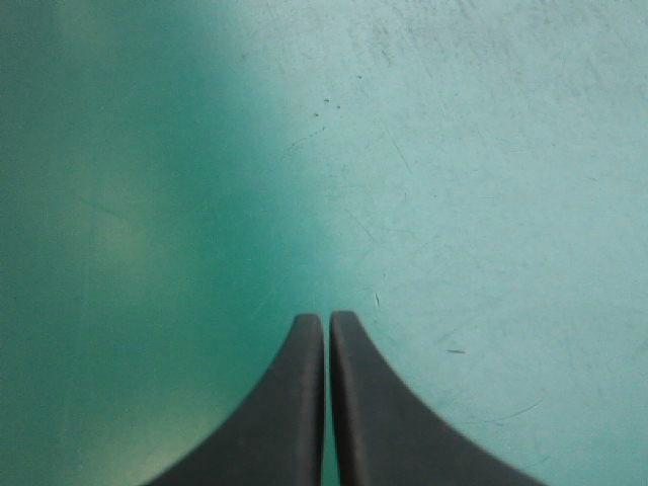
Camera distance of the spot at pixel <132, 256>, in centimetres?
About 31.3cm.
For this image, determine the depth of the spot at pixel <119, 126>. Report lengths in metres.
0.352m from the camera.
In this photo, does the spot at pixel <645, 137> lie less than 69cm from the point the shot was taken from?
yes
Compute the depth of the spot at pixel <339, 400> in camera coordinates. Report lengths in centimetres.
It's roughly 9.4cm from the lens.
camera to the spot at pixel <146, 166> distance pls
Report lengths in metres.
About 0.336m.
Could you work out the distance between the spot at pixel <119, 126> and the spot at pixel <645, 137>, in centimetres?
About 33.4cm apart.
